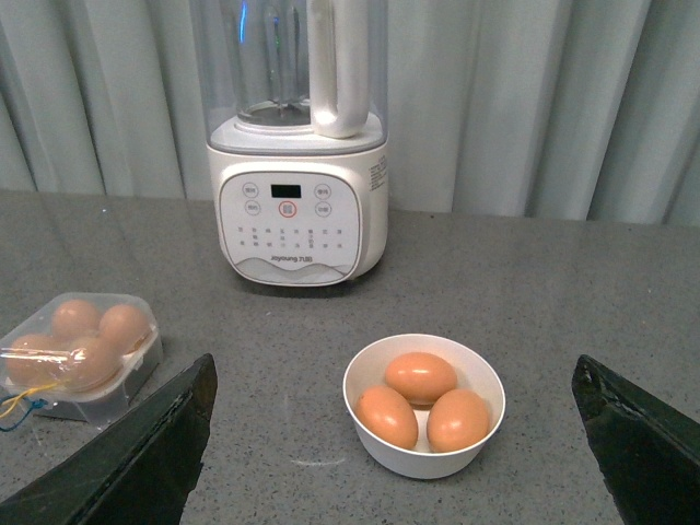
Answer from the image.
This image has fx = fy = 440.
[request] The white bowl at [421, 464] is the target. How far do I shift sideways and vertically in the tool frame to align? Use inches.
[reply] You'd move 1.5 inches right and 7.4 inches down.
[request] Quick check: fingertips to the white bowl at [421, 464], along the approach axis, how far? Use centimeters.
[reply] Approximately 11.0 centimeters.
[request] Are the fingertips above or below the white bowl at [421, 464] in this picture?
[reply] In the picture, the fingertips are above the white bowl at [421, 464].
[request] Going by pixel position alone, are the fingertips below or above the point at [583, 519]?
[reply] In the photo, the fingertips are above the point at [583, 519].
